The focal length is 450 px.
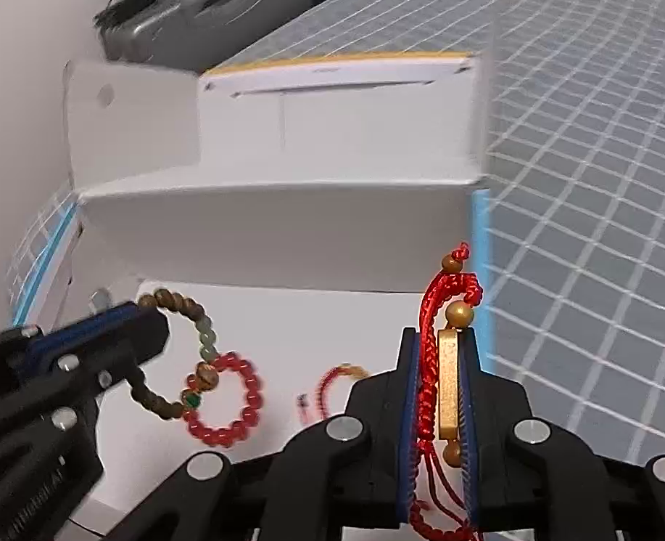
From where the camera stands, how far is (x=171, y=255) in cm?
38.2

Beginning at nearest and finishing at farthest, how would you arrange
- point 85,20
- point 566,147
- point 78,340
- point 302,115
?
1. point 78,340
2. point 566,147
3. point 302,115
4. point 85,20

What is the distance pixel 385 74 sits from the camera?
1.502ft

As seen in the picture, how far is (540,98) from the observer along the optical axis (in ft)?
1.68

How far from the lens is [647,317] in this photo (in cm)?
29.3

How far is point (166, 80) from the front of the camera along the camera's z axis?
0.46m

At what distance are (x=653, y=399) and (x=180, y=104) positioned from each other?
560 millimetres

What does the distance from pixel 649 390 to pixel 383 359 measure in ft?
0.66

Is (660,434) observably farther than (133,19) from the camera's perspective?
No

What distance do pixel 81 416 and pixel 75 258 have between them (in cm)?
29.9

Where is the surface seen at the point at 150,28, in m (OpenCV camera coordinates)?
(-0.359, -0.416, 0.685)

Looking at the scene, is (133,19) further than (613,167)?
Yes

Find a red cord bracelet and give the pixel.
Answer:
(442, 313)

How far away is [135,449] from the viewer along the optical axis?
33.1cm

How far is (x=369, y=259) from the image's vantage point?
1.087ft

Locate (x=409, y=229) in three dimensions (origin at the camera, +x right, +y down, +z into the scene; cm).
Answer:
(5.1, -2.8, 29.5)

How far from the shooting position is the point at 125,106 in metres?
0.40
